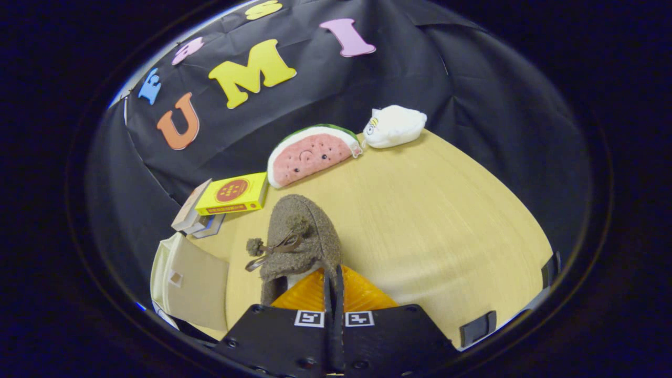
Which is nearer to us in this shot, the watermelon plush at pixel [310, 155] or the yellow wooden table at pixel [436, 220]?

yellow wooden table

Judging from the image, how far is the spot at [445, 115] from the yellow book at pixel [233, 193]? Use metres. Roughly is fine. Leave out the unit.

1.01

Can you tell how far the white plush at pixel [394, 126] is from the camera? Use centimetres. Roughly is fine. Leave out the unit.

42

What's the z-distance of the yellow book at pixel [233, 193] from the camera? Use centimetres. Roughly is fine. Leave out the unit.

48

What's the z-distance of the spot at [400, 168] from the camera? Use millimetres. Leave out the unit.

422

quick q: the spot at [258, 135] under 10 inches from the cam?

no

